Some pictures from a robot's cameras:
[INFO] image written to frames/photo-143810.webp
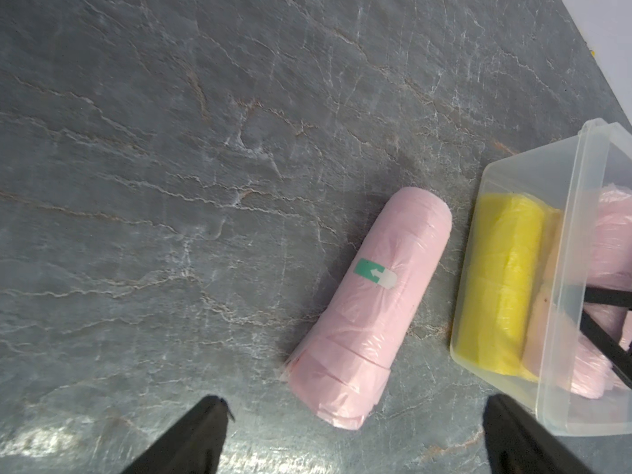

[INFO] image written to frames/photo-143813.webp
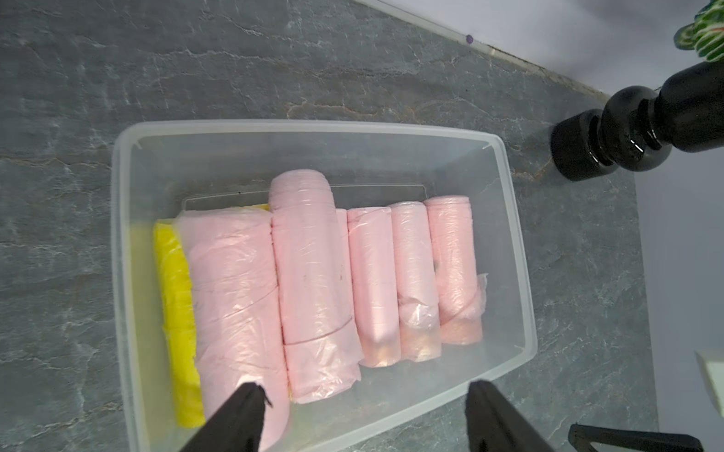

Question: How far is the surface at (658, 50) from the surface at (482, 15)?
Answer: 300 millimeters.

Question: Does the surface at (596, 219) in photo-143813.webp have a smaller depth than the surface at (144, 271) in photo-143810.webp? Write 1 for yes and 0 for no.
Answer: 0

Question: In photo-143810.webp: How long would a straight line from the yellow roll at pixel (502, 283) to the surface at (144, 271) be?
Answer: 237 millimeters.

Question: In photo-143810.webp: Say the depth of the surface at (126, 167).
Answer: 161 millimeters.

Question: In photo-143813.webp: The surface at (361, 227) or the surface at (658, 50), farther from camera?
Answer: The surface at (658, 50).

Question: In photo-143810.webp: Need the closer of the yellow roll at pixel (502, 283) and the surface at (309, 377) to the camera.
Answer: The surface at (309, 377).

